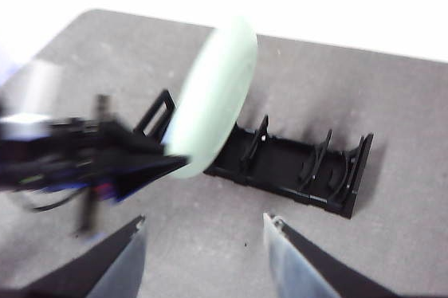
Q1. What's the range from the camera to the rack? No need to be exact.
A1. ~63 centimetres

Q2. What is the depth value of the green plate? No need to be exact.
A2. ~40 centimetres

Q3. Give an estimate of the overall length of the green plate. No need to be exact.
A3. ~21 centimetres

